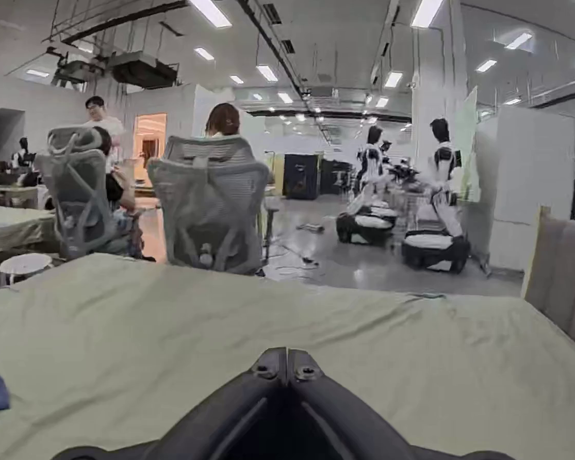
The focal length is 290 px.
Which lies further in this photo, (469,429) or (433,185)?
(433,185)

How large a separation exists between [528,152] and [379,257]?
2.024 metres

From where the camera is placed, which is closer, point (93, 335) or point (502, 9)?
point (93, 335)

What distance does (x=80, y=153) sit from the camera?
1267 mm

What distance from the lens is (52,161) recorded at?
1240mm

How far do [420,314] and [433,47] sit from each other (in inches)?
241.99

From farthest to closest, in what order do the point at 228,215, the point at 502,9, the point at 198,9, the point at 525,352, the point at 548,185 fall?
the point at 502,9
the point at 198,9
the point at 548,185
the point at 228,215
the point at 525,352

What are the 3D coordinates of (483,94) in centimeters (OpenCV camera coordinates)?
(530.6, -365.5, 623.1)

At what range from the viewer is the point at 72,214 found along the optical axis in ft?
4.668

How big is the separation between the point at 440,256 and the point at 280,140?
6392 millimetres

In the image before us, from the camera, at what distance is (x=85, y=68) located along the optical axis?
17.530 ft

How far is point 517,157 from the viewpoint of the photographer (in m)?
2.323

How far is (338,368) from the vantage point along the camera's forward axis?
611 mm

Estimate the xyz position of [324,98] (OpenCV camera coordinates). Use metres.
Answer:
(1.097, -3.914, 8.117)

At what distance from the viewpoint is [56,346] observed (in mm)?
548

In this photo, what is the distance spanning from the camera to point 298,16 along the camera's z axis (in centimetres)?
616.9

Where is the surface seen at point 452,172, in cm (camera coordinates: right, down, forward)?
(167.3, -57.7, 264.0)

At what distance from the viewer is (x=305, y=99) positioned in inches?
313.23

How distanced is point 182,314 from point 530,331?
108.2cm

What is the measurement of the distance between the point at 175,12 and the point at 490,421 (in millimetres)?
8652

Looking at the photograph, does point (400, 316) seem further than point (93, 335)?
Yes

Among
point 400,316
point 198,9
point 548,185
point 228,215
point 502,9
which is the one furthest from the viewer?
point 502,9

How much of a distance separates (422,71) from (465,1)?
7.413 ft
